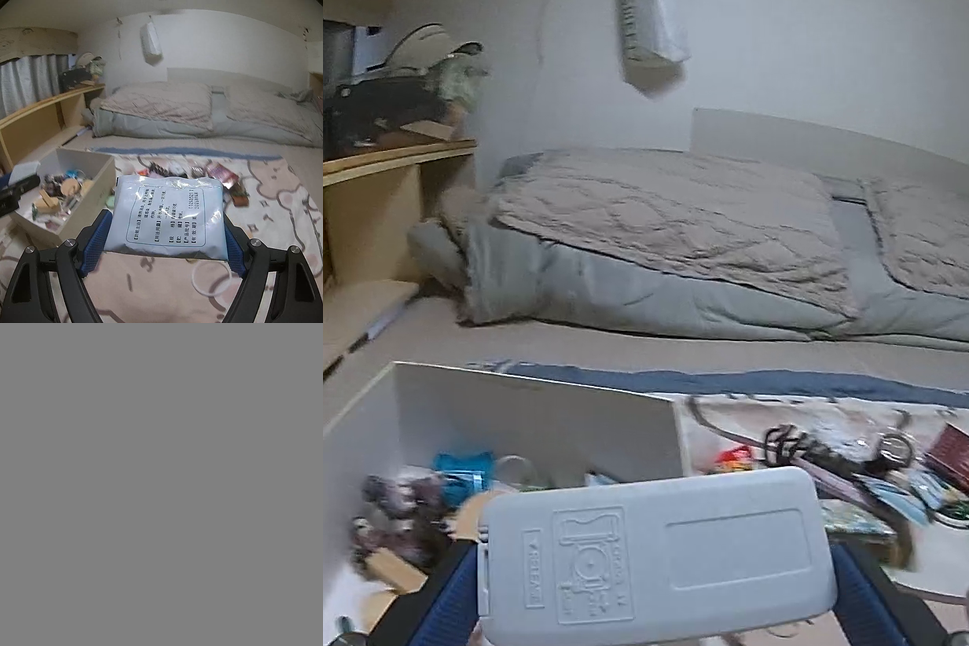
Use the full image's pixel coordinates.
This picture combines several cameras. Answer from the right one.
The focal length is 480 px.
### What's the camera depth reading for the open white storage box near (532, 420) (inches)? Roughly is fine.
16 in

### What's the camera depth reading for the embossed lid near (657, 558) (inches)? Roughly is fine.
4 in

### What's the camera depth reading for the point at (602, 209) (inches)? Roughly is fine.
34 in

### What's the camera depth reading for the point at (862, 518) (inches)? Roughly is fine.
13 in

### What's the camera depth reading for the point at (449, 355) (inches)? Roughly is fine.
28 in

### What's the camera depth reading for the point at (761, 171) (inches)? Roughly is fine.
42 in

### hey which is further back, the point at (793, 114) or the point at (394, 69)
The point at (793, 114)

